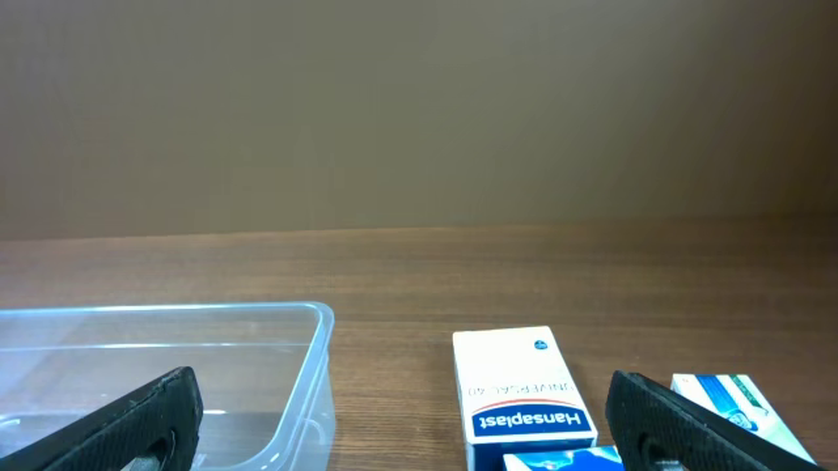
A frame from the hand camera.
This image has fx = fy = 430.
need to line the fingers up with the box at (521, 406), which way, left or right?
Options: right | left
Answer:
right
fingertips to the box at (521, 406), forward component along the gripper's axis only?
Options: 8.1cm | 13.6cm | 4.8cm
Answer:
13.6cm
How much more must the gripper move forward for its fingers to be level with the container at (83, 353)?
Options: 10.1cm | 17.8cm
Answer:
17.8cm
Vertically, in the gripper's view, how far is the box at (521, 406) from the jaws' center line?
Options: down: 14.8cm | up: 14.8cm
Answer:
down: 14.8cm
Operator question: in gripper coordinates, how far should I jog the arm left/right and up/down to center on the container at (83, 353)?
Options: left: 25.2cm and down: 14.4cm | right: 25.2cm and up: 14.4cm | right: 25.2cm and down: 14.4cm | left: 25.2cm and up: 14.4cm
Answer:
left: 25.2cm and down: 14.4cm
